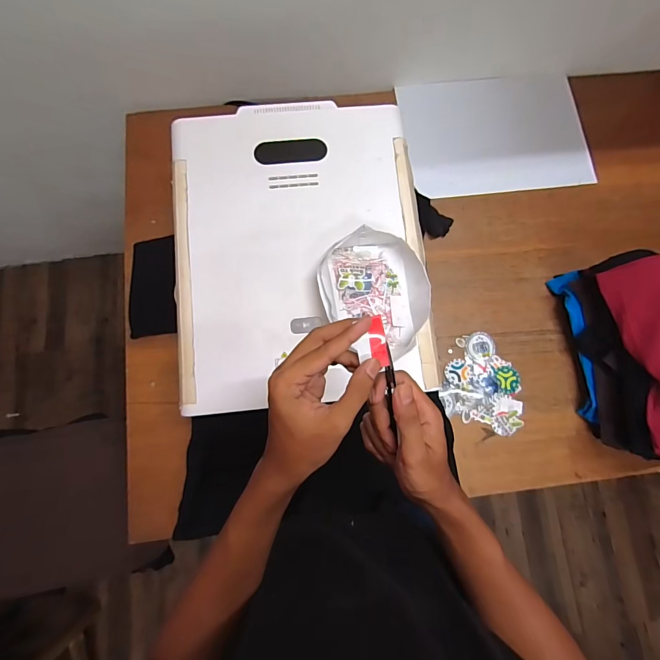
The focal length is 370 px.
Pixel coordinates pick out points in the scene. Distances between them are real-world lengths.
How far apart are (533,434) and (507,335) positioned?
0.645ft

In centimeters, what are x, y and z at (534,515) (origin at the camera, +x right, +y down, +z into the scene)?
(78.7, 71.3, 141.0)

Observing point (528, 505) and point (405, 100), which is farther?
point (528, 505)

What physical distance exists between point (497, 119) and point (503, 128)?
0.028 meters

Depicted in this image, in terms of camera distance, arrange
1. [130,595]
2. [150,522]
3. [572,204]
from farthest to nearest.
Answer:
1. [130,595]
2. [572,204]
3. [150,522]

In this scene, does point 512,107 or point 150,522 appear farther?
point 512,107

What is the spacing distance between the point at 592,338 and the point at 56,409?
1790 mm

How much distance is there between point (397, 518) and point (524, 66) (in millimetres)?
1023

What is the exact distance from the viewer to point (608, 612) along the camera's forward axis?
1.384 meters

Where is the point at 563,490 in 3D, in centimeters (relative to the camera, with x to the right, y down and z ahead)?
(91.3, 62.9, 143.5)

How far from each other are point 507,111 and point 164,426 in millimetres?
1067

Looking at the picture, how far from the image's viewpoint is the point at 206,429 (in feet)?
2.216

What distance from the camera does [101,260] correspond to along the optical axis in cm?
156.7

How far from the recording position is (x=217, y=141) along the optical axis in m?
0.624

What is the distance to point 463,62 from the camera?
86.9 centimetres

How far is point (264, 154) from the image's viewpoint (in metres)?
0.627

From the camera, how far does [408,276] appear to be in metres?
0.584

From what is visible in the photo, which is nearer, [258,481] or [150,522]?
[258,481]

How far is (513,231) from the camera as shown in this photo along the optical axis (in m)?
0.787

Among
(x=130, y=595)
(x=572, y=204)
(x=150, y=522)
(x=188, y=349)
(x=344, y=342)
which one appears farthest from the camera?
(x=130, y=595)

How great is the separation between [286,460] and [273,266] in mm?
369

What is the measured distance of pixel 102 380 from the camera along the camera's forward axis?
155.6 centimetres

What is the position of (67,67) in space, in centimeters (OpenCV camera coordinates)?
(-105.0, -104.7, 146.6)
